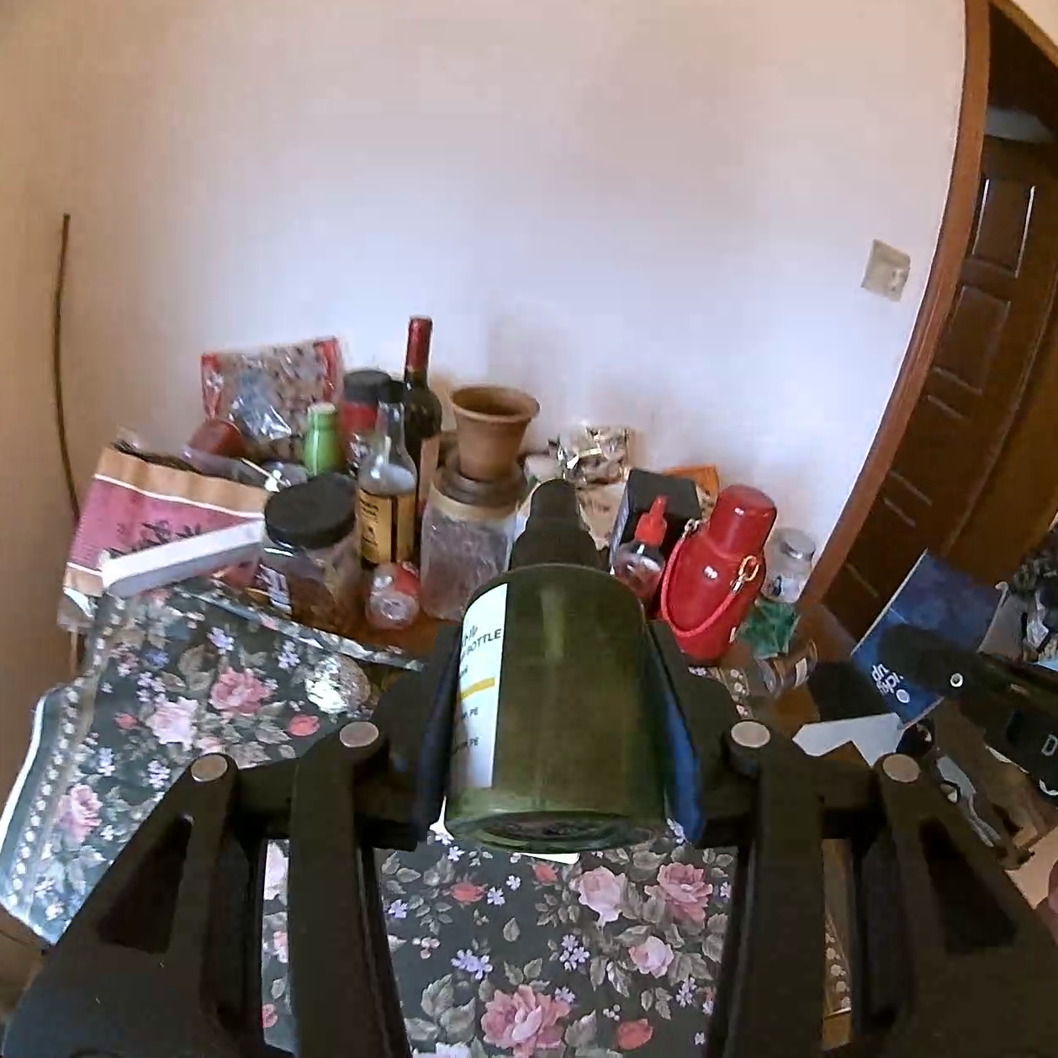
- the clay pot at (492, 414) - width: 6.5 centimeters
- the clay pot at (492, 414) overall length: 9.1 centimeters
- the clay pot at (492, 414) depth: 48.8 centimeters
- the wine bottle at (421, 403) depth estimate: 56.0 centimeters
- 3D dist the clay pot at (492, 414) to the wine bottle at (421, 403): 11.8 centimeters
